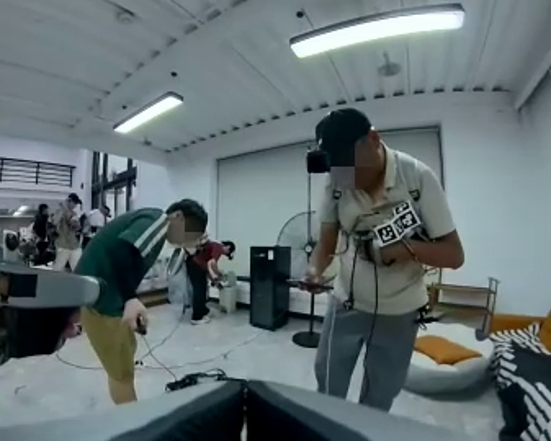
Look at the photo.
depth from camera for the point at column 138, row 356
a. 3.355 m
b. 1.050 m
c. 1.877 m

c

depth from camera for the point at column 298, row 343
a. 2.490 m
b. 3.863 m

a

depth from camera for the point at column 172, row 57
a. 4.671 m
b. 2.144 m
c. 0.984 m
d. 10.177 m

b

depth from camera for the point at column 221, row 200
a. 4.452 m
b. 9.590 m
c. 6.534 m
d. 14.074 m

a

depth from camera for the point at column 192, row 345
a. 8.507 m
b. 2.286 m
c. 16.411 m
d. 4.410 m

b

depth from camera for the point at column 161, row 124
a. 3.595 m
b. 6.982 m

a

